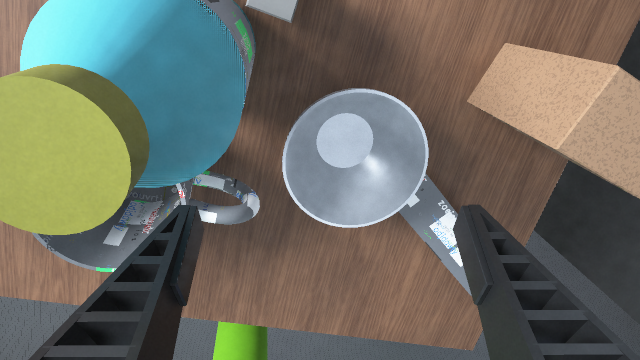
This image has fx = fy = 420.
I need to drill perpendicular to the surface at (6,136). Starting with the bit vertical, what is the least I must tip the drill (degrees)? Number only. 0
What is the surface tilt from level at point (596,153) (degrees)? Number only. 0
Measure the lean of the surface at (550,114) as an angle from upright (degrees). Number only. 0
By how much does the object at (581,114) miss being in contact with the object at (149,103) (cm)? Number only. 14
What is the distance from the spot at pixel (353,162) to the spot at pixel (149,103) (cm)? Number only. 20
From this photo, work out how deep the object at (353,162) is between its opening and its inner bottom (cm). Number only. 4
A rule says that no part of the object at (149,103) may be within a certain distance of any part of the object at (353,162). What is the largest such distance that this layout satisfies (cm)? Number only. 3
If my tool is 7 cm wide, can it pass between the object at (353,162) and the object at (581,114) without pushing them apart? no
